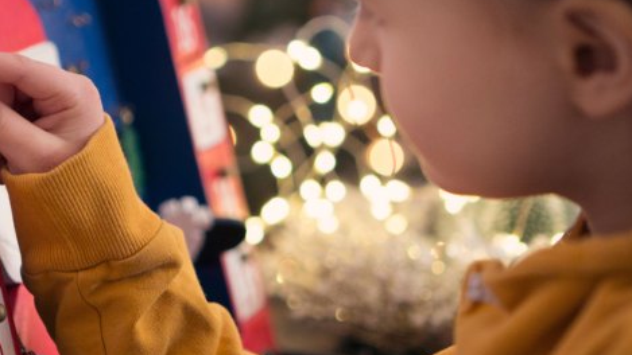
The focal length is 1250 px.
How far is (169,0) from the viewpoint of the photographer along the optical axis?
3.52 feet

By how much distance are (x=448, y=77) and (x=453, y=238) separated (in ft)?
2.55

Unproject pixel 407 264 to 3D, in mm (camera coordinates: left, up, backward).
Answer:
(-92, -87, -1288)

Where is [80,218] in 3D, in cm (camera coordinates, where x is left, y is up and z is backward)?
(14, -2, -73)

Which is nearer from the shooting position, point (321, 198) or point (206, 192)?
point (206, 192)

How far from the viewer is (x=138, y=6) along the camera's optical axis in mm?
1070

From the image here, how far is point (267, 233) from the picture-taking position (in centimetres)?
180

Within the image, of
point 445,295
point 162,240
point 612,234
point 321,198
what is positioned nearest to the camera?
point 612,234

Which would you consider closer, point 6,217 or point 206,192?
point 6,217

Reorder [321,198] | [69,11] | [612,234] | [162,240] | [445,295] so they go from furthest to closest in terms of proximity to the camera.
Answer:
[321,198] → [445,295] → [69,11] → [162,240] → [612,234]

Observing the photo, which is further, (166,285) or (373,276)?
(373,276)

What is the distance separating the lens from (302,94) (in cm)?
186

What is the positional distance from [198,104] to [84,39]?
0.42 feet

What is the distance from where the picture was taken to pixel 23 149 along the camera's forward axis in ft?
2.35

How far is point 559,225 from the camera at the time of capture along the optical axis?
55.3 inches

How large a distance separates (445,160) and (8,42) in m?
0.36

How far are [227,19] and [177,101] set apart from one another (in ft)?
2.69

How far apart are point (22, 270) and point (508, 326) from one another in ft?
1.00

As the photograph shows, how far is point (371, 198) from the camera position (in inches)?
56.7

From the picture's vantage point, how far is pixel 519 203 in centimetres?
141

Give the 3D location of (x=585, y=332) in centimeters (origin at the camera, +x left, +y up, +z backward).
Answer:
(-12, -7, -59)

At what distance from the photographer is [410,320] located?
126 centimetres

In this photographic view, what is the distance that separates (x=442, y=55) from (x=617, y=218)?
0.12m
